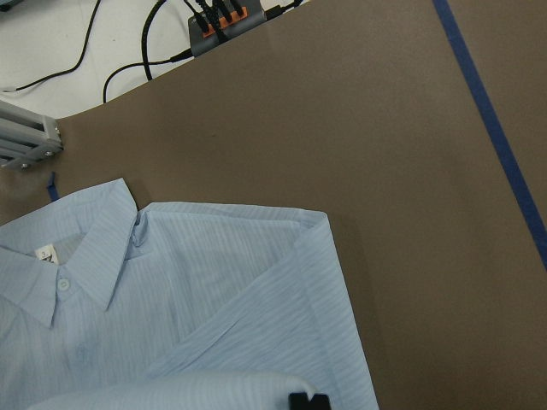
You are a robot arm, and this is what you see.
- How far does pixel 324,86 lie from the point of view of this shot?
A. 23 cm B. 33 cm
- B. 33 cm
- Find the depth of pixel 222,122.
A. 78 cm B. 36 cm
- B. 36 cm
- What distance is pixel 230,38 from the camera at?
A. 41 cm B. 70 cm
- A. 41 cm
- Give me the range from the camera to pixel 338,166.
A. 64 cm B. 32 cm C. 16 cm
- B. 32 cm
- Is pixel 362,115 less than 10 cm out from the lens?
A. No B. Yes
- A. No
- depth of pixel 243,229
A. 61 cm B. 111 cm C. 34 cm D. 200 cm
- C. 34 cm
